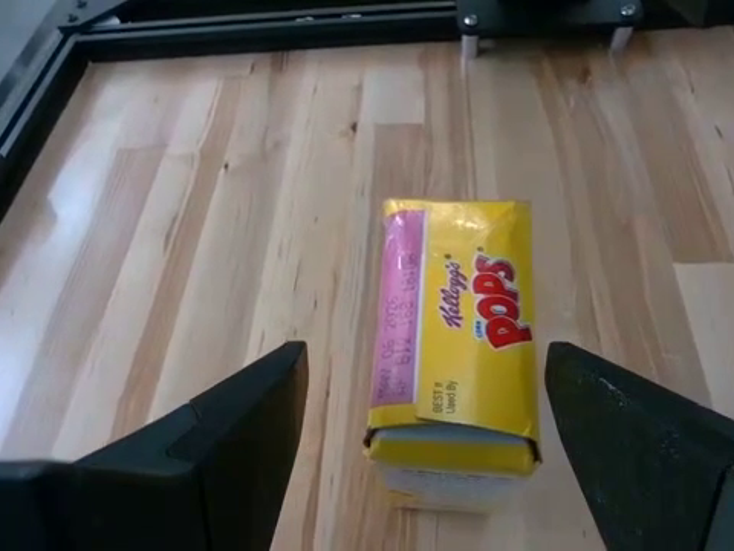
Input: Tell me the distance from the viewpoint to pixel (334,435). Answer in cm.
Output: ~23.2 centimeters
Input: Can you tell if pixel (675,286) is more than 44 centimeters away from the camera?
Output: no
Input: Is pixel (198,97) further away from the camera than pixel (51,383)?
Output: yes
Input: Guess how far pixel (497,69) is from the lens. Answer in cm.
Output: ~35.3 centimeters
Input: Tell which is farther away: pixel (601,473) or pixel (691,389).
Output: pixel (691,389)
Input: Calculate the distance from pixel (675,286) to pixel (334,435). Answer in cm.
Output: ~18.8 centimeters
